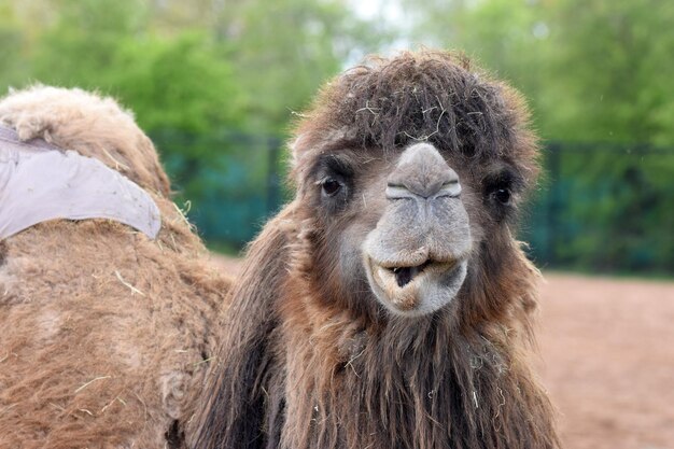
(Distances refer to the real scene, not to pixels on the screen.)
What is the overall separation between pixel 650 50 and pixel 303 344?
27359 millimetres

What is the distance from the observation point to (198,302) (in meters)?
3.69

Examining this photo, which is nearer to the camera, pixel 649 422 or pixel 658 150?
pixel 649 422

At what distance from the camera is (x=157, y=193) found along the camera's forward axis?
13.7 ft

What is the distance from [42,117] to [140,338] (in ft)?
3.51

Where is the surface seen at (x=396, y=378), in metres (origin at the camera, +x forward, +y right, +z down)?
(3.02, 0.18, 0.46)

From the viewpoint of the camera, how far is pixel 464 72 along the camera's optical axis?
125 inches

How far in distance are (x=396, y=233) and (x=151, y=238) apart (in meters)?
1.34

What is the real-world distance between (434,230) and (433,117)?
45 centimetres

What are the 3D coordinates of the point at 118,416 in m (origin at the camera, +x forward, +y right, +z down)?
(3.25, -0.70, 0.62)

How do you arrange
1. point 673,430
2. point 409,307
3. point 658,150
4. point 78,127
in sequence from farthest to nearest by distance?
point 658,150 → point 673,430 → point 78,127 → point 409,307

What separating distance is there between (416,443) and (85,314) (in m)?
1.22

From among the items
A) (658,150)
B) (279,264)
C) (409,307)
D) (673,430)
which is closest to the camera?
(409,307)

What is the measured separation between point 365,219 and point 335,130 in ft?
1.03

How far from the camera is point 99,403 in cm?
326

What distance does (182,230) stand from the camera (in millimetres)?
4004

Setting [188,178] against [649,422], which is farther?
[188,178]

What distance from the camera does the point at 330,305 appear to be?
10.3 ft

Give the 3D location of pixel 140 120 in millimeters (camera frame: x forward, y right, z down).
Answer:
(27234, -5310, -2822)

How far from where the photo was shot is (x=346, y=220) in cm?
310

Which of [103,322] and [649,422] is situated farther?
[649,422]

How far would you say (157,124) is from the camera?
2720 cm

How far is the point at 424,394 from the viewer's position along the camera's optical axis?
303 cm
